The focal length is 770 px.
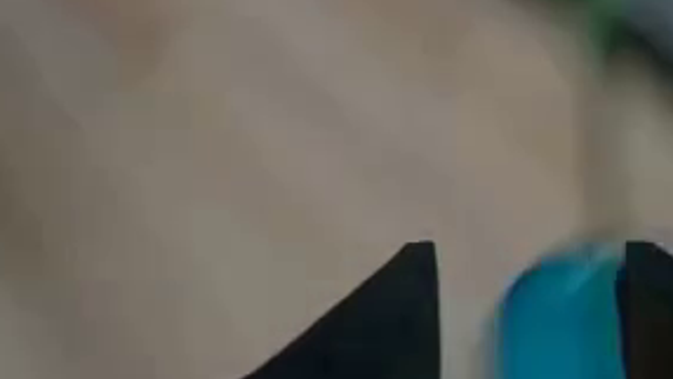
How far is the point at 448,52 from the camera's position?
1.209ft

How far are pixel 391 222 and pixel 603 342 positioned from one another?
0.14 m

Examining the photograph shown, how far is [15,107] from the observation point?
379 mm

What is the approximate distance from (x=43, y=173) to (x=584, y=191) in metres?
0.24

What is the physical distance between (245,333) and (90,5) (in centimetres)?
20.0

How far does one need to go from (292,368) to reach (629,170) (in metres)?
0.29

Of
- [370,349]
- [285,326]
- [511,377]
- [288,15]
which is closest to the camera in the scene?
[370,349]

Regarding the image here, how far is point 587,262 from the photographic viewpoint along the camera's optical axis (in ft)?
0.73

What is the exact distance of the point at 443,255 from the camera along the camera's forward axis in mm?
315

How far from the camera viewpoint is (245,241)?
1.081 ft

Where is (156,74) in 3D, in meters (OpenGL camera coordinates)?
(-0.084, 0.056, -0.380)

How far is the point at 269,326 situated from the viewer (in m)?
0.31

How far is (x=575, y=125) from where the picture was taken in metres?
0.34

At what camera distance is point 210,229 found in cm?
33.4

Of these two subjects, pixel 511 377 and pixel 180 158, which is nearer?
pixel 511 377

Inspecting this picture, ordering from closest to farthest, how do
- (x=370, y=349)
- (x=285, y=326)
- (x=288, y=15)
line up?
(x=370, y=349)
(x=285, y=326)
(x=288, y=15)

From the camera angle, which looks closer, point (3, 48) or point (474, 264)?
point (474, 264)

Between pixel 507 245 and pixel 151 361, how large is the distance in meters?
0.14

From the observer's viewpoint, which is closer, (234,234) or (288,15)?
(234,234)

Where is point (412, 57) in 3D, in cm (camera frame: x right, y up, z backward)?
(3.8, 6.4, -36.9)

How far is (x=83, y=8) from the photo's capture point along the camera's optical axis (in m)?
0.41

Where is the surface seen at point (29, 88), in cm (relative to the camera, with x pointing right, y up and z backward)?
(-14.2, 4.8, -38.4)
